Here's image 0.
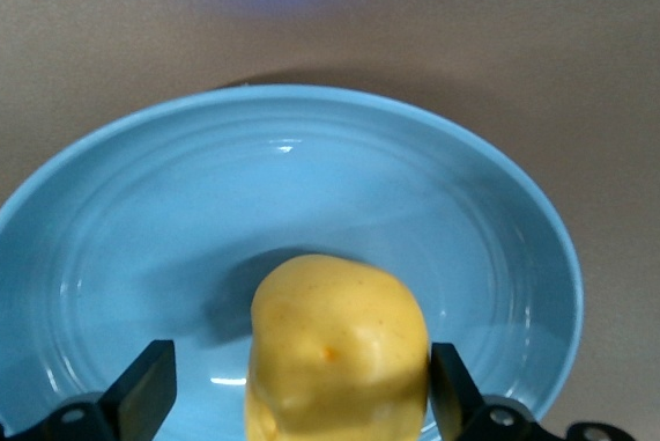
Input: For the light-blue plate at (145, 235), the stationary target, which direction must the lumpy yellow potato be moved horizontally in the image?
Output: left
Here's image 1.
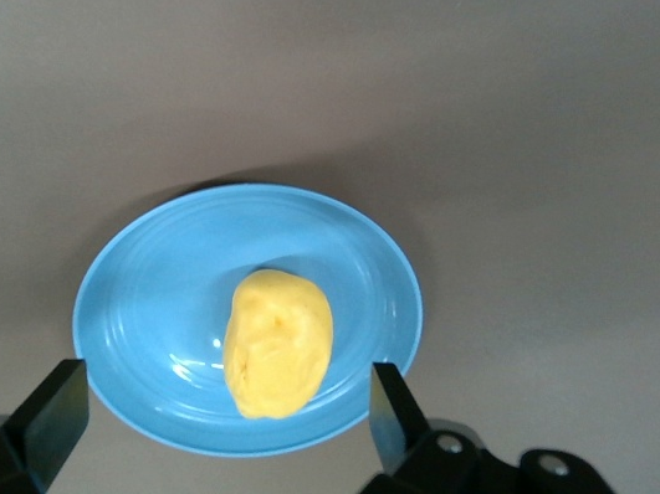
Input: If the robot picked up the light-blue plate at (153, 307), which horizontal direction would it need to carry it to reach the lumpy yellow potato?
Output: right
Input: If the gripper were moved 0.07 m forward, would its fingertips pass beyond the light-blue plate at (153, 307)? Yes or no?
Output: no
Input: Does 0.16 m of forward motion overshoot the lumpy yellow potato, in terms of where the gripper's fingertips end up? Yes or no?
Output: yes
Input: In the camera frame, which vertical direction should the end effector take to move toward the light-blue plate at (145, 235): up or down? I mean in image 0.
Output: up
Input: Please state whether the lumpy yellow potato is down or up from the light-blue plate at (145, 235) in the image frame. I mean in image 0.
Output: down
